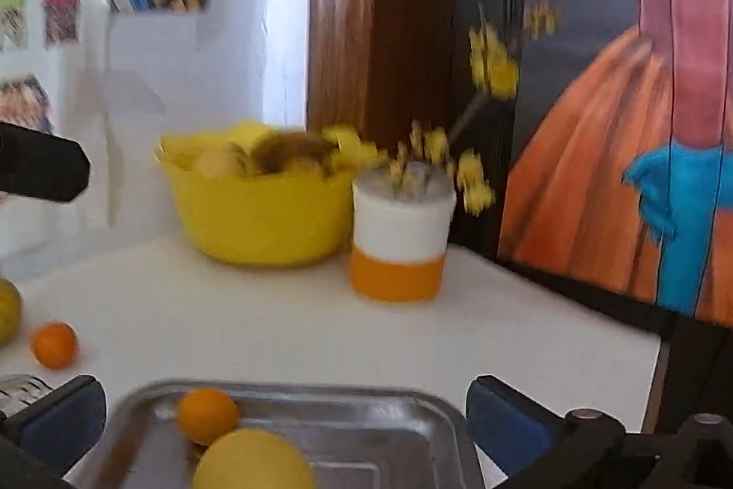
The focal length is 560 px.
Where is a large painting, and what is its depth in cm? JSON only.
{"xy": [729, 67], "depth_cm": 48.6}
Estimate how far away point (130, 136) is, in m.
0.525
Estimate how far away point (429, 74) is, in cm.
67.2
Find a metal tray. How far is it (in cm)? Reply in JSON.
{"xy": [400, 449], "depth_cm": 29.3}
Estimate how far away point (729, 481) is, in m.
0.060
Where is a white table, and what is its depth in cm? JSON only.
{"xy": [250, 322], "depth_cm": 43.0}
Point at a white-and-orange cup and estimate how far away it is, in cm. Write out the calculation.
Pixel: (400, 247)
Opposite edges: (354, 233), (448, 237)
Apparent size = √((448 − 354)² + (237 − 233)²) = 94 px
Physical size ≈ 7.6 cm
Distance = focal length × physical size / apparent size = 560 × 7.6 / 94 = 45.3 cm
